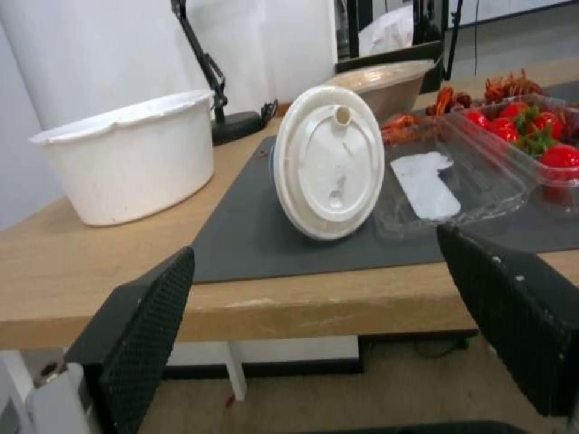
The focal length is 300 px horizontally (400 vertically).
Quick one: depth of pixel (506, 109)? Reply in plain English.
Looking through the camera, pixel (506, 109) is about 13.1 inches away.
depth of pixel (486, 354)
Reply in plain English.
From where the picture was taken, pixel (486, 354) is about 41.4 inches away.
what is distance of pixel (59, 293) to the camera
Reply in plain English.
The photo places pixel (59, 293) at a depth of 11.0 inches.
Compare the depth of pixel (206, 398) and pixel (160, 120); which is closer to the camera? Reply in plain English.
Of the two, pixel (206, 398) and pixel (160, 120), the one nearest the camera is pixel (160, 120).
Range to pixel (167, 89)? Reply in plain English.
The camera depth at pixel (167, 89) is 32.1 inches.
